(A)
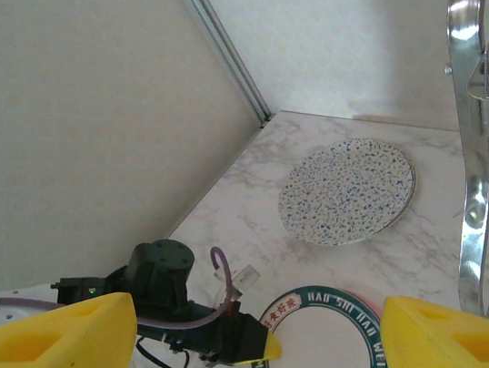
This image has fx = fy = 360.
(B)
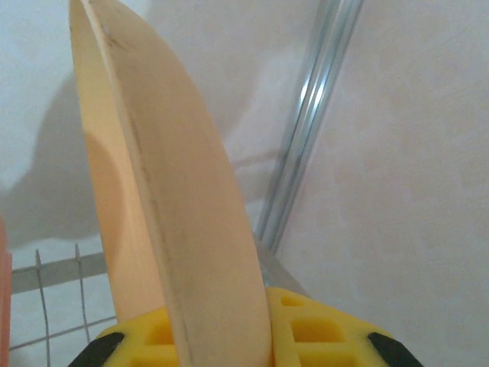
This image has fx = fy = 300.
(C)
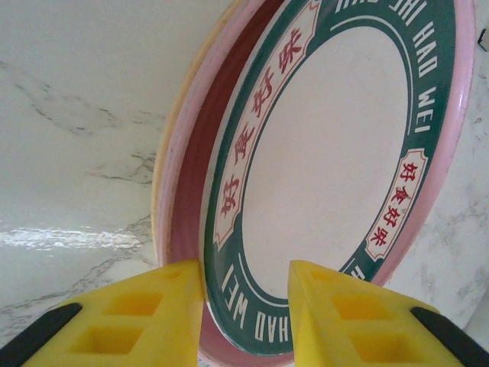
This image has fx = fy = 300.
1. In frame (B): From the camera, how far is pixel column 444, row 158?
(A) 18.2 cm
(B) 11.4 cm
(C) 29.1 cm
(C)
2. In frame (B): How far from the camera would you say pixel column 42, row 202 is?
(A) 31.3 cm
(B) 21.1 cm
(A)
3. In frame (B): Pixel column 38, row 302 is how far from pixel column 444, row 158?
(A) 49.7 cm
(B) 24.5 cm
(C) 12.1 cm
(A)
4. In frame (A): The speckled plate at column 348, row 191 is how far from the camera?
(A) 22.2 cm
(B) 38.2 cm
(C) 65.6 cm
(C)
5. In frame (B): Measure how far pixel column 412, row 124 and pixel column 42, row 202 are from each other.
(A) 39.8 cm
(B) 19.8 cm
(A)
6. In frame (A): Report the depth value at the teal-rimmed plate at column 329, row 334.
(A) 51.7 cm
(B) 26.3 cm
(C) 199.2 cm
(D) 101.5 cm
(A)
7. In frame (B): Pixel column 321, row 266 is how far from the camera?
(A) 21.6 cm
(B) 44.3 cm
(B)
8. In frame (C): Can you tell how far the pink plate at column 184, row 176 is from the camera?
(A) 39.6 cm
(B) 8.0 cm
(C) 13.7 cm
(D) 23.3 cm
(B)
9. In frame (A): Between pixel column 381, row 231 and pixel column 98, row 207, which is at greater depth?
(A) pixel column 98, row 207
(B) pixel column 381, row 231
(A)
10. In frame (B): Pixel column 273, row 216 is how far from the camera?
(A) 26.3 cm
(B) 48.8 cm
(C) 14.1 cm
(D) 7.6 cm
(B)
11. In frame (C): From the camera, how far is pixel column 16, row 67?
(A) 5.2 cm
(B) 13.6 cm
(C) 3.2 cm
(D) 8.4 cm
(D)
